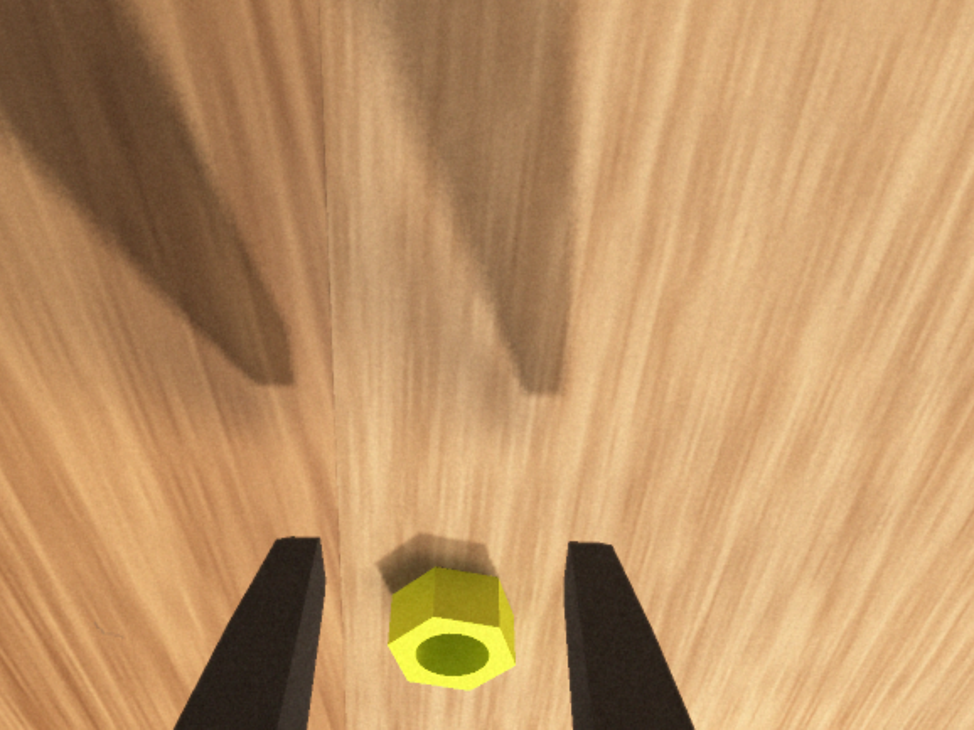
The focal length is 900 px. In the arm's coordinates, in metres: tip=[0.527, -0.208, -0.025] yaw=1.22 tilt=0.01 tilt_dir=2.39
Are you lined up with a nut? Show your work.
Nut: at (452, 612)
Where the gripper would land: (447, 454)
Gap right in the picture ≈ 0.000 m
Gap up in the picture ≈ -0.028 m
Picture right, in the arm's axes = (cos(yaw), sin(yaw)) = (cos(1.22), sin(1.22)) = (0.344, 0.939)
Picture up, in the arm's axes = (-sin(yaw), cos(yaw)) = (-0.939, 0.344)
Move = gap right * picture right + gap up * picture up = 0.000 * (0.344, 0.939) + (-0.028) * (-0.939, 0.344) = (0.026, -0.010) m
New position = tip + move = (0.527, -0.208) + (0.026, -0.010) = (0.553, -0.218) m
Distance to move = sqrt(0.026^2 + (-0.010)^2) = 0.028 m
Lined up (within 0.02 m)? 0.028 >= 0.02, so no
